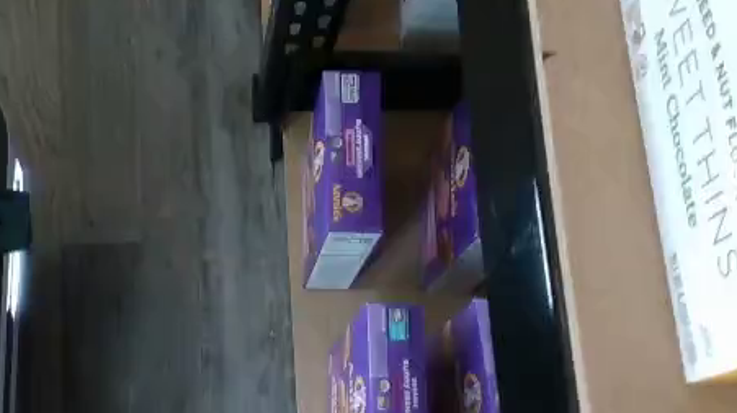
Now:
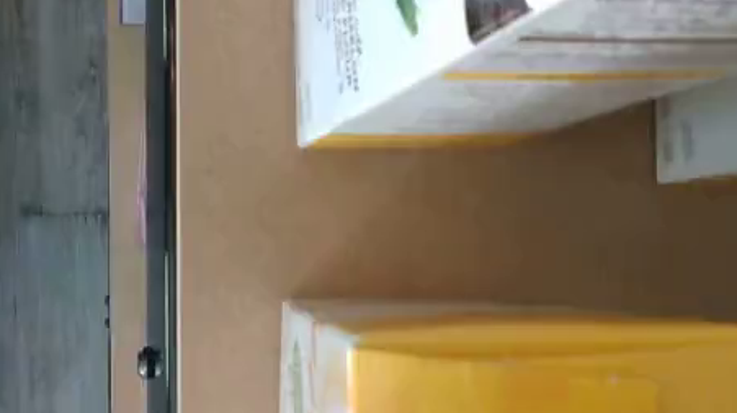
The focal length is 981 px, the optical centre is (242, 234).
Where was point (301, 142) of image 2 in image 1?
[693, 378]
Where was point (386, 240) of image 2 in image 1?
out of view
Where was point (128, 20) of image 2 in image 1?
[316, 285]
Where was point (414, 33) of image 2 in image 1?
out of view
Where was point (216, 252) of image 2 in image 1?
out of view
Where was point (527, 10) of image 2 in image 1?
out of view
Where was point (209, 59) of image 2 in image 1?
[601, 312]
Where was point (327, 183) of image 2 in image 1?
out of view
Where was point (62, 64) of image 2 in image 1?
[245, 328]
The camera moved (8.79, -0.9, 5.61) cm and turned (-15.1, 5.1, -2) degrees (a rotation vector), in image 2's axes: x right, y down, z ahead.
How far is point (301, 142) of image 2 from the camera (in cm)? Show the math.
Same point in image 1: (693, 378)
Lens distortion: small
Without the rotation = (693, 378) rotated by (15.1, -5.1, 2) degrees = (588, 131)
Shift in x = 588 − 301 = 287 px
Pixels from centre = 588 − 242 = 346 px
Depth = (focal length × move right − pixels from centre × move ahead) ÷ shift = (981 × 8.79 − 346 × 5.61) ÷ 287 = (8622.99 − 1941.06) ÷ 287 = 6681.93 ÷ 287 = 23.3 cm
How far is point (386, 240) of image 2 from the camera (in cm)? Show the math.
Same point in image 1: out of view, so can't triangulate
Estimated depth ≈ 24.3 cm
